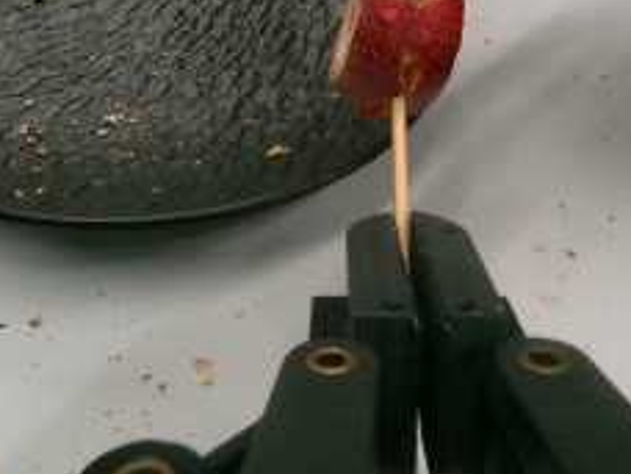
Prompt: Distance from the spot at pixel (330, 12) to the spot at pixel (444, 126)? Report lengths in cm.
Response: roughly 6.6 centimeters

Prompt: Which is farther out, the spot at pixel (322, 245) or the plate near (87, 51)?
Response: the plate near (87, 51)

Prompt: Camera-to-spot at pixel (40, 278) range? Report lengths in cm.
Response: roughly 16.7 centimeters

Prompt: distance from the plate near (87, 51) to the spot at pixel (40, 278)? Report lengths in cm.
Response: roughly 9.0 centimeters

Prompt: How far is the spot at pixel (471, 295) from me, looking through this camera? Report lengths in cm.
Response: roughly 7.9 centimeters

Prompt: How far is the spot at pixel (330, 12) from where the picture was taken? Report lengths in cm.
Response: roughly 23.7 centimeters

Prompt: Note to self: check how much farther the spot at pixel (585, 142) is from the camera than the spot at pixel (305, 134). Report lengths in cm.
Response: roughly 3.1 centimeters

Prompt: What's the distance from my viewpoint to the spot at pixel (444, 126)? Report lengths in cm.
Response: roughly 22.0 centimeters

